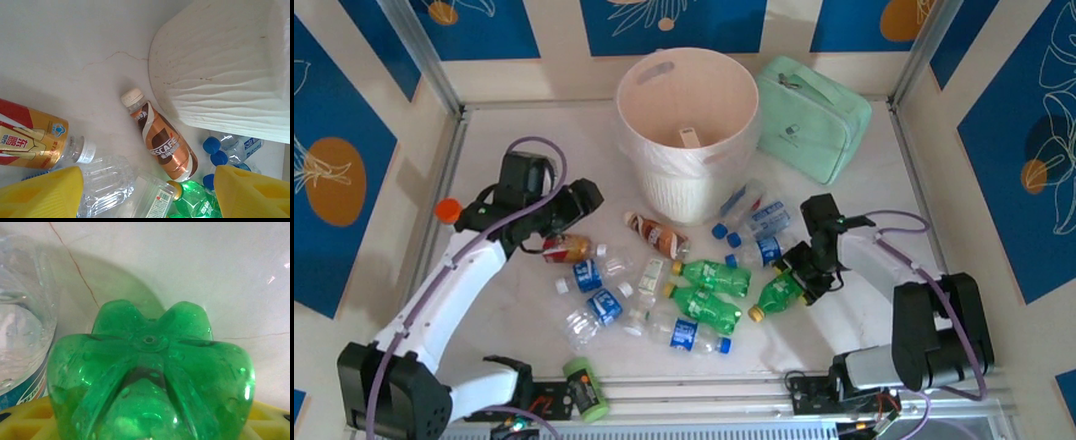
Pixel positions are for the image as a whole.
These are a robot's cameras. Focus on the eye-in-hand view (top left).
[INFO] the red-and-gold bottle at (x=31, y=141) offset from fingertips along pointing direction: 6.6 centimeters
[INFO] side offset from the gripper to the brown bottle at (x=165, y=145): 2.8 centimeters to the right
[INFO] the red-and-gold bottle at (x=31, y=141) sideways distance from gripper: 10.8 centimeters to the left
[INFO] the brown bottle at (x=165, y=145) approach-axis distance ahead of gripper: 14.8 centimeters
